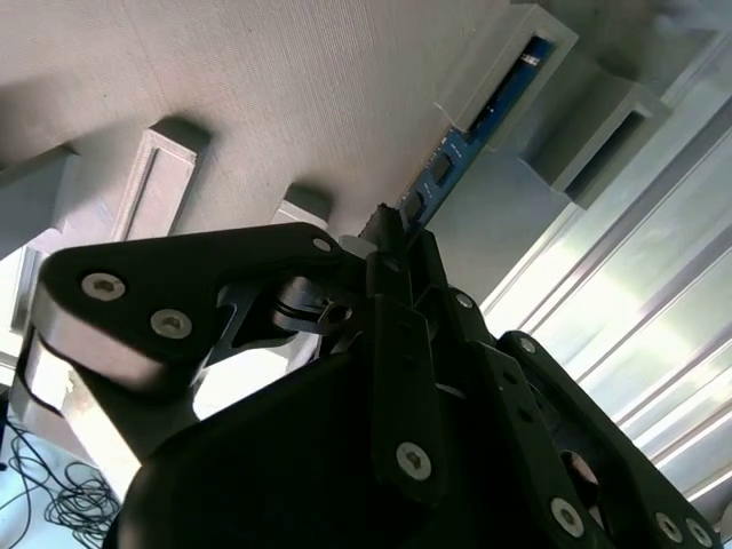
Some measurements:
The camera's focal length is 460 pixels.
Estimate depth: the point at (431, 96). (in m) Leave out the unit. 0.144
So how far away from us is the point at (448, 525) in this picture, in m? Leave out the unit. 0.066
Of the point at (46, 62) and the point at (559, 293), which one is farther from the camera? point at (559, 293)
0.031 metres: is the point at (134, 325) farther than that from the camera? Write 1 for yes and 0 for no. 1
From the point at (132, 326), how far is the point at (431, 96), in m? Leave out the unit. 0.114
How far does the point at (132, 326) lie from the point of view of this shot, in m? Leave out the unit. 0.071
